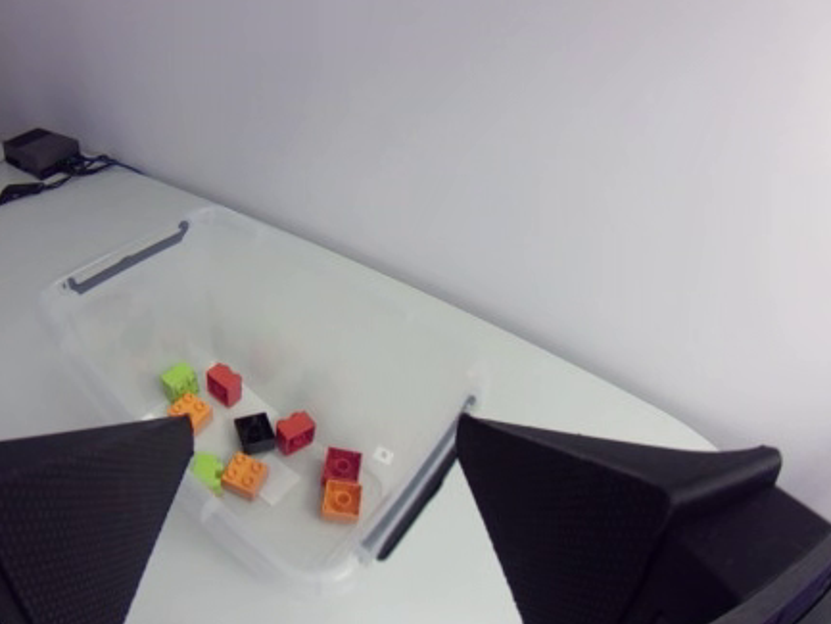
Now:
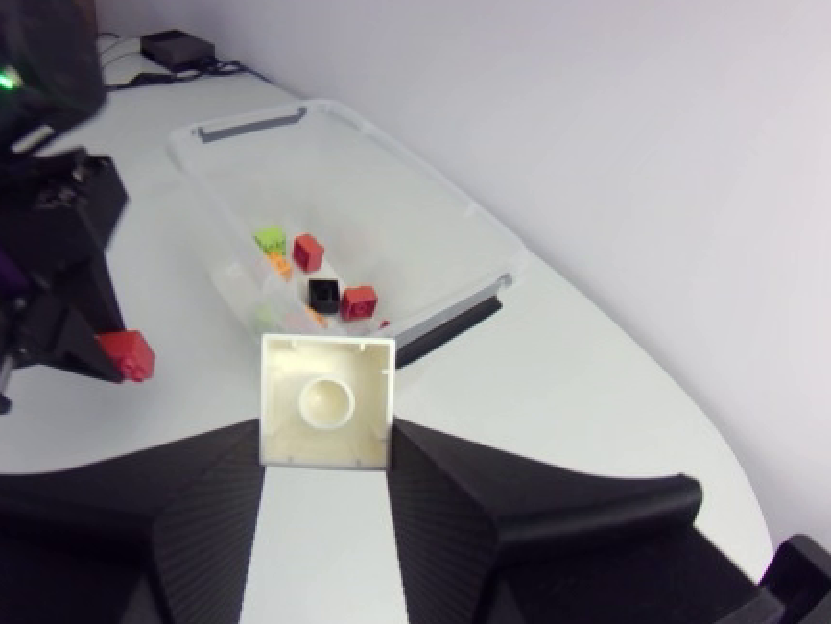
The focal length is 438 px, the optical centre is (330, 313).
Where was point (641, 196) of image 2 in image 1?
[569, 224]
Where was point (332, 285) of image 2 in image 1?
[262, 418]
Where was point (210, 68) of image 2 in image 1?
[77, 167]
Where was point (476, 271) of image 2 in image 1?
[430, 383]
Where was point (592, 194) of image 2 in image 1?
[514, 234]
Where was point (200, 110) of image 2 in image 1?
[74, 221]
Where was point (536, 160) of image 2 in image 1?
[447, 210]
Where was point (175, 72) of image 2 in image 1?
[42, 178]
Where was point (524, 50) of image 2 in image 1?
[416, 92]
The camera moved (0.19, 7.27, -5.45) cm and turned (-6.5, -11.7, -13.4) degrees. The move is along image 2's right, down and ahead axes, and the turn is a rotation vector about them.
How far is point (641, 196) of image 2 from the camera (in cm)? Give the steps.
Match in image 1: (569, 224)
Lens distortion: too large to triangulate
Estimated depth ≈ 43.4 cm
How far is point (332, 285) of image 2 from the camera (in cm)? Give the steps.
Match in image 1: (262, 418)
Lens distortion: small
With the camera's turn undone = (262, 418) rotated by (6.5, 11.7, 13.4) degrees = (336, 358)
Disparity in y = 358 − 285 = 73 px
Pixels from centre = 358 − 313 = 45 px
Depth = (focal length × move down − pixels from centre × move ahead) ÷ disparity = (438 × 7.27 − 45 × (-5.45)) ÷ 73 = (3184.26 − (-245.25)) ÷ 73 = 3429.51 ÷ 73 = 47.0 cm
